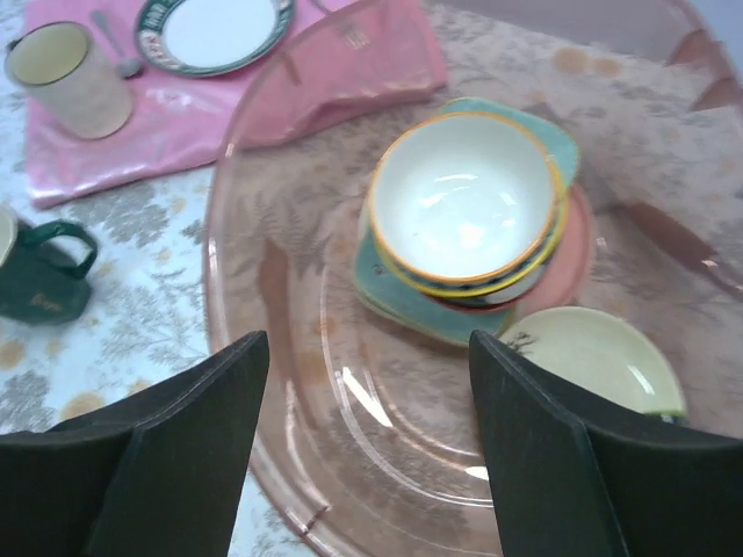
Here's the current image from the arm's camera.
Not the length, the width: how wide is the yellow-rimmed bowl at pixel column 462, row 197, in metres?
Roughly 0.112 m
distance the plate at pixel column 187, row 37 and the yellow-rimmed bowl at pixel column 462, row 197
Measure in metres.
Roughly 0.469 m
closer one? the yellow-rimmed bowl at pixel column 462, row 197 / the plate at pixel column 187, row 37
The yellow-rimmed bowl
